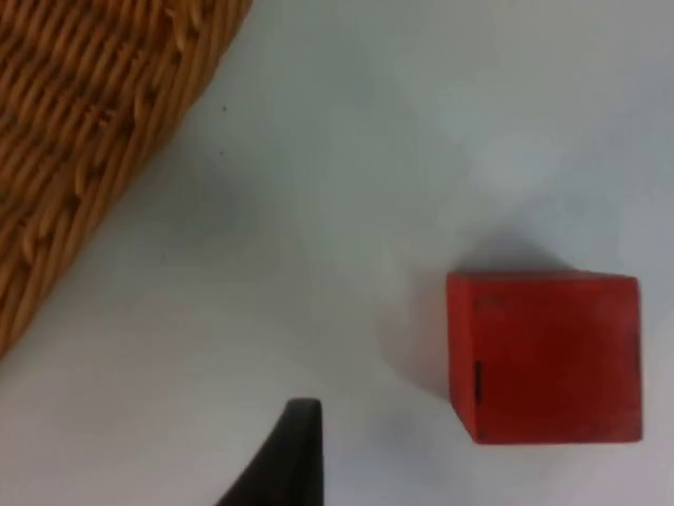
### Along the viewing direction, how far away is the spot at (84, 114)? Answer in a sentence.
The range from the camera to the spot at (84, 114) is 22.2 cm.

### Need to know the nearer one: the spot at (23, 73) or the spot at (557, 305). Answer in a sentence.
For the spot at (23, 73) versus the spot at (557, 305), closer to the camera is the spot at (557, 305).

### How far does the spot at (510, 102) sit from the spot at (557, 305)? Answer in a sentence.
Between the spot at (557, 305) and the spot at (510, 102), the distance is 8.2 cm.

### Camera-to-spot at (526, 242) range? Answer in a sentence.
The distance between the lens and the spot at (526, 242) is 23.1 cm.

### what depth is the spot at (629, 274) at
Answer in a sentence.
The spot at (629, 274) appears at a camera distance of 23.1 cm.

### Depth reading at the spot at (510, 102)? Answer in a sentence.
From the viewpoint of this photo, the spot at (510, 102) is 23.0 cm away.

